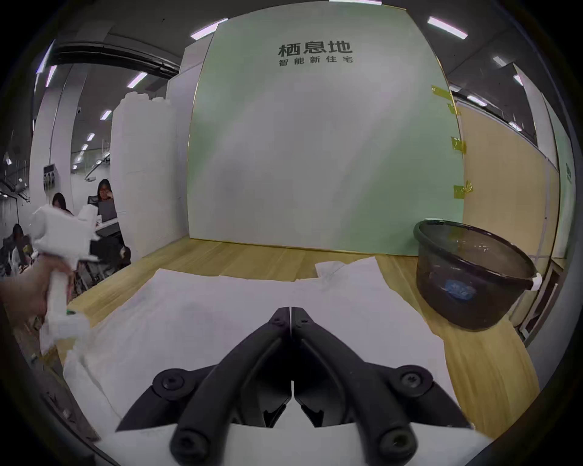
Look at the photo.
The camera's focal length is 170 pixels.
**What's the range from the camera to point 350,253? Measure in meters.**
0.569

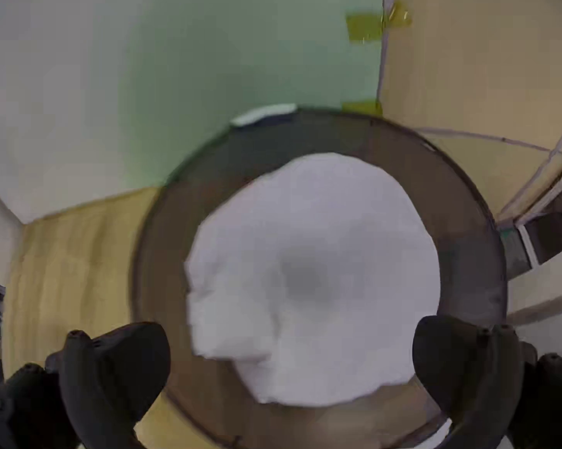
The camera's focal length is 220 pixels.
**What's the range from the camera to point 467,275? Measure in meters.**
0.163

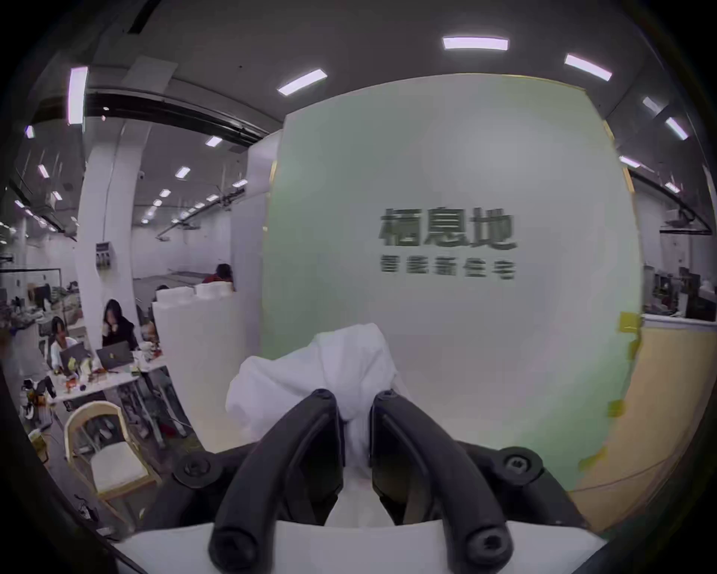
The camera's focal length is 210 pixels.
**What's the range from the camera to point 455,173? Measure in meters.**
0.410

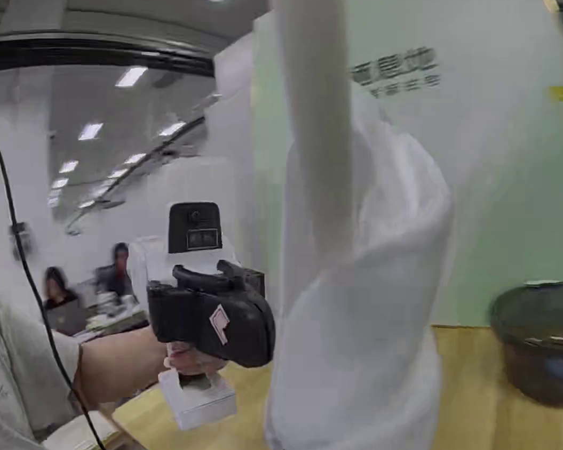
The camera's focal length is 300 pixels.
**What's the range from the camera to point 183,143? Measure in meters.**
6.465

